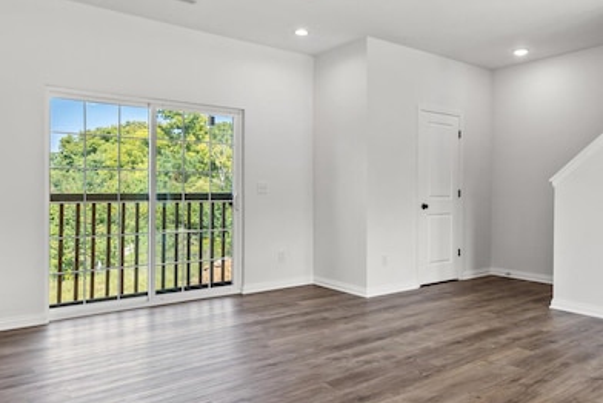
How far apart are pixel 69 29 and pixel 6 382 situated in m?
2.94

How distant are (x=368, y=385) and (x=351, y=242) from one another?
2620 mm

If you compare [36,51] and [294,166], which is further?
[294,166]

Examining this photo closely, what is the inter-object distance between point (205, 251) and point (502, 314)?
3.07 m

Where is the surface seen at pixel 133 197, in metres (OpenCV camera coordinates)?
(-1.61, -0.04, 4.98)

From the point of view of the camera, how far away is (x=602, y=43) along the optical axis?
5151mm

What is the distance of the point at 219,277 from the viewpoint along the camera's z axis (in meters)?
5.49

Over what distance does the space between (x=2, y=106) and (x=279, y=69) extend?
2.70 m

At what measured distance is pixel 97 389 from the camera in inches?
117

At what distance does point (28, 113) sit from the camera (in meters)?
4.38

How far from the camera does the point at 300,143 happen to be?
586 centimetres

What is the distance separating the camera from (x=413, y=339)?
3.72 meters

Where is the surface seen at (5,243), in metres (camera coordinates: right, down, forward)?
(-2.39, 0.34, 4.32)

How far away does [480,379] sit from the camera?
288cm

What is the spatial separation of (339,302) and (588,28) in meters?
3.78

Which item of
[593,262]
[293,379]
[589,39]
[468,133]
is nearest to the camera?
[293,379]

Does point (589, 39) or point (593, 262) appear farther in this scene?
point (589, 39)

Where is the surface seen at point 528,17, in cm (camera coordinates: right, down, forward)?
(217, -176, 444)

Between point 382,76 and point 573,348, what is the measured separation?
3290 mm

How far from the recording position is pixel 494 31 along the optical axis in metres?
4.86

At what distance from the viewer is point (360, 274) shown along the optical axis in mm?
5282

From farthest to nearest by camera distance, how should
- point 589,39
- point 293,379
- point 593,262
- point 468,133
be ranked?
point 468,133 > point 589,39 > point 593,262 > point 293,379
